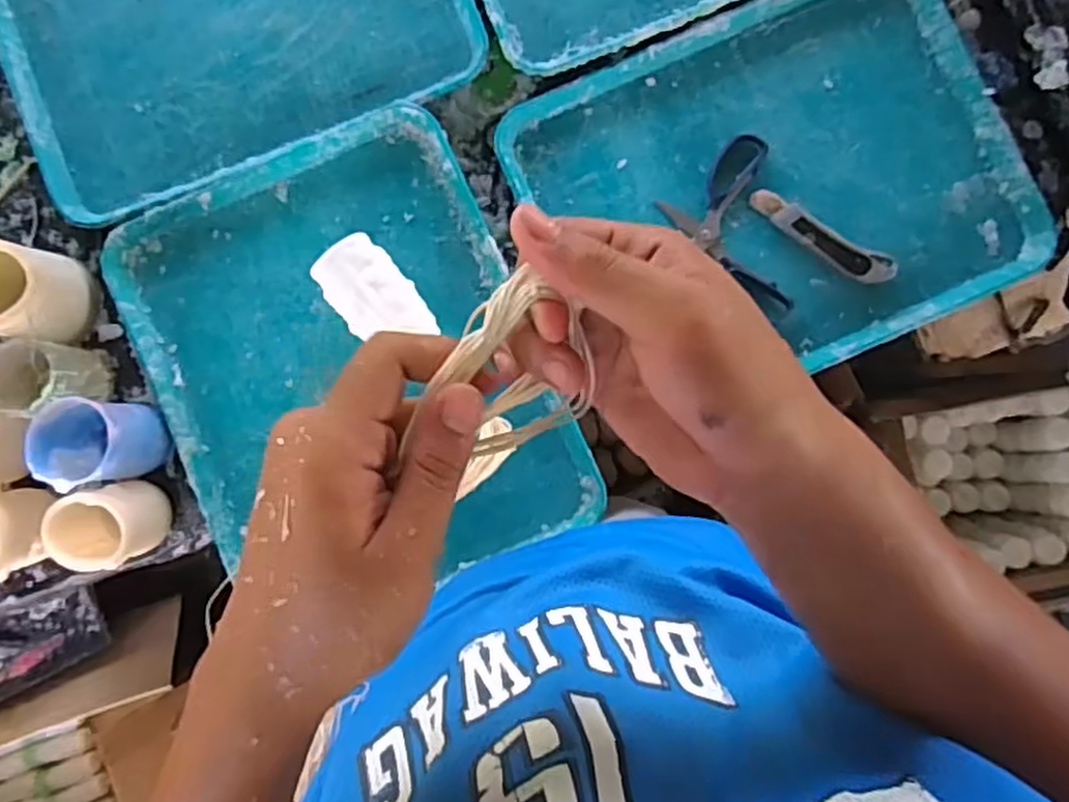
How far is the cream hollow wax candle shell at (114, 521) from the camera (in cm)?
65.1
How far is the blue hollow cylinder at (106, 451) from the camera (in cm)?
65.2
